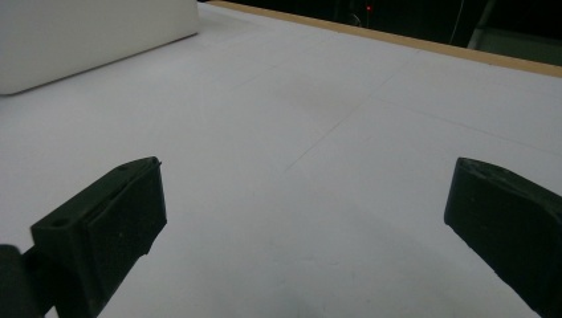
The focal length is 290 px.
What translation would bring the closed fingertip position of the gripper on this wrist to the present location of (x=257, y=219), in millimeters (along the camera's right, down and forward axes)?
(-22, 30, 61)

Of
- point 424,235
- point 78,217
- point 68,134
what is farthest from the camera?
point 68,134

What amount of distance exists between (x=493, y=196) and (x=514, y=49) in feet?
5.620

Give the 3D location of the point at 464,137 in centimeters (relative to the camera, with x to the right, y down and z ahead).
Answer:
(14.8, -1.7, 23.0)

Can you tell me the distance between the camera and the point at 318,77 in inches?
12.40

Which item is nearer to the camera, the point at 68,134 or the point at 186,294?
the point at 186,294

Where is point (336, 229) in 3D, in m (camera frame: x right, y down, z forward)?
(0.032, 0.041, 0.167)

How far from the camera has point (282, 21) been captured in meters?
0.472

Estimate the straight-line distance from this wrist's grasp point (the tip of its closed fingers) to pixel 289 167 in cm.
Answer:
9.5

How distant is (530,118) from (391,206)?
175mm

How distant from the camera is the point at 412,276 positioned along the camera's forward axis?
0.146m

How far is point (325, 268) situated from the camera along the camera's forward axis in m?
0.150

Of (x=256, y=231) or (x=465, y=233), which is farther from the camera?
(x=256, y=231)

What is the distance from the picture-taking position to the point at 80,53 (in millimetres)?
321

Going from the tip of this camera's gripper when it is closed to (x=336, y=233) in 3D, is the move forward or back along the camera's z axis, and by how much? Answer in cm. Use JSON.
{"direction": "forward", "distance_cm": 5.3}

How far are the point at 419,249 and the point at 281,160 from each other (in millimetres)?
105

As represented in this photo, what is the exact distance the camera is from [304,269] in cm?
14.9

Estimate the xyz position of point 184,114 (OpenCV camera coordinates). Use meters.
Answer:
(-0.087, -0.040, 0.263)

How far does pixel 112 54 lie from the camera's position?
1.141 feet

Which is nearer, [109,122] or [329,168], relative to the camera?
[329,168]

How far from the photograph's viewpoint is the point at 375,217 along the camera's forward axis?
0.569 feet

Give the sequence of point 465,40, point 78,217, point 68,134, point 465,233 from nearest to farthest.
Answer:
point 78,217
point 465,233
point 68,134
point 465,40

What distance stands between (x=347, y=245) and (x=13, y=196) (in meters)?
0.220

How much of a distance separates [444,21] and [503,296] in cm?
162.9

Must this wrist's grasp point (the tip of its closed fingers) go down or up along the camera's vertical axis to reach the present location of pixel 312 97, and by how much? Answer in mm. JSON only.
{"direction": "up", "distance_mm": 67}

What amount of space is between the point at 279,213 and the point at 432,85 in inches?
8.94

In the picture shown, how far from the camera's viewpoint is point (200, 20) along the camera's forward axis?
0.481 m
